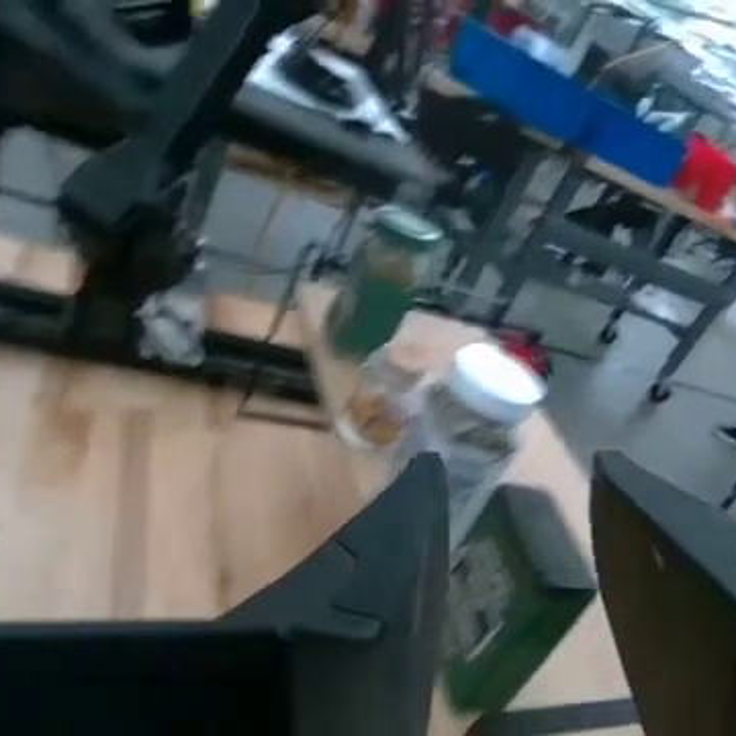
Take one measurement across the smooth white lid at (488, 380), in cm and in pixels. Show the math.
Actual size ≈ 4.2 cm
Edges: (455, 357), (530, 410)
Apparent size = √((530 − 455)² + (410 − 357)²) = 92 px
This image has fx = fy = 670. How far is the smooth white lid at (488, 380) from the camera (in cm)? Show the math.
Distance = focal length × actual size ÷ apparent size = 670 × 4.2 ÷ 92 = 30.6 cm
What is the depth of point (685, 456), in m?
3.21
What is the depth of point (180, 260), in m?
0.56
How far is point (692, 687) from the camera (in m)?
0.07
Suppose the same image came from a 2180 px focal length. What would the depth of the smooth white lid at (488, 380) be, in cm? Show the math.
Distance = focal length × actual size ÷ apparent size = 2180 × 4.2 ÷ 92 = 99.5 cm
